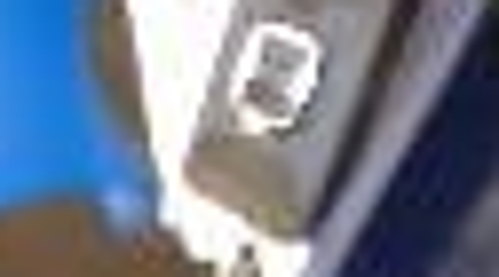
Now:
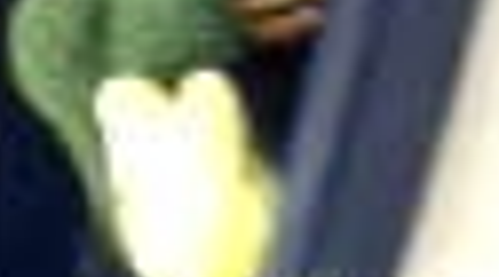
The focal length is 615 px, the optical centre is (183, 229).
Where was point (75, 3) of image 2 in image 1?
moved
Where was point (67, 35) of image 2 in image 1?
moved
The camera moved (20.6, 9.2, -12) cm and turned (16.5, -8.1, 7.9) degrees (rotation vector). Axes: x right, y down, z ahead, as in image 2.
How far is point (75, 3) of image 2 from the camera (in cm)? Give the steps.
In image 1: it moved, so can't triangulate
Estimated depth ≈ 18.9 cm
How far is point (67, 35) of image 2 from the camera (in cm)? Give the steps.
In image 1: it moved, so can't triangulate
Estimated depth ≈ 18.9 cm
